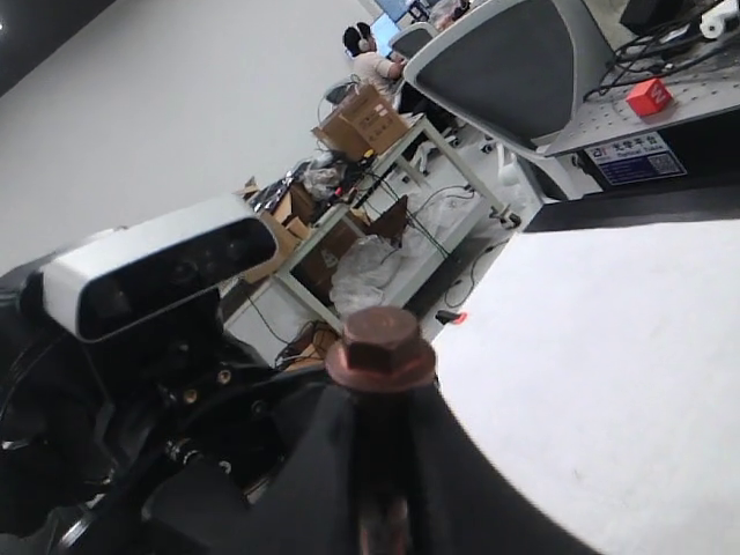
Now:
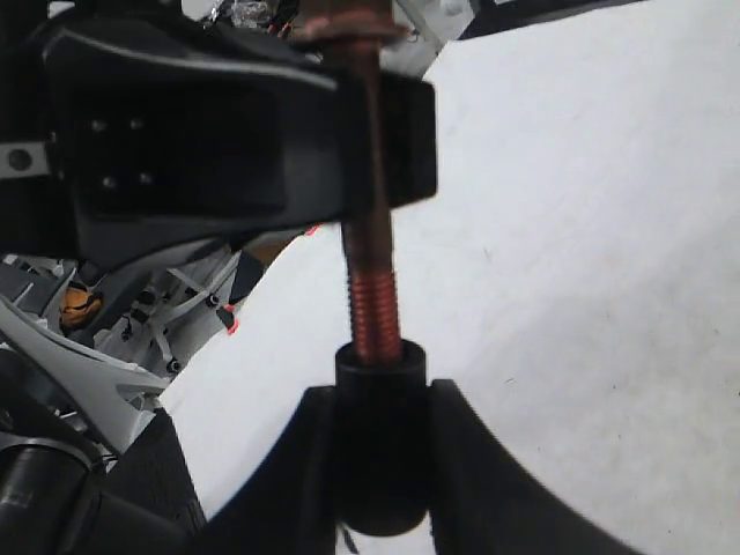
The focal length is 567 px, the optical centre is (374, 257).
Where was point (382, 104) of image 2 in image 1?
moved
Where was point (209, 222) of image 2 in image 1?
moved
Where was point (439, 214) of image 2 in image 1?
[521, 419]
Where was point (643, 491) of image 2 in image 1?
out of view
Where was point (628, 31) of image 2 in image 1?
[696, 248]
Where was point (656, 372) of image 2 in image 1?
out of view
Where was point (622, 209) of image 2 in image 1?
[717, 447]
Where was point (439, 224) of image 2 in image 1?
[522, 431]
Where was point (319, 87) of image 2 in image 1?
moved
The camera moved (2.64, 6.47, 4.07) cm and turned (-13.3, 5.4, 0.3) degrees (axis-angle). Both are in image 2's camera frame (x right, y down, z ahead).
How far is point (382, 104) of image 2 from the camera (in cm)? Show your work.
Match in image 1: it moved, so can't triangulate
Depth ≈ 9.8 cm
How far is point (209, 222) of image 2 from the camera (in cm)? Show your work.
Match in image 1: it moved, so can't triangulate
Depth ≈ 11.6 cm
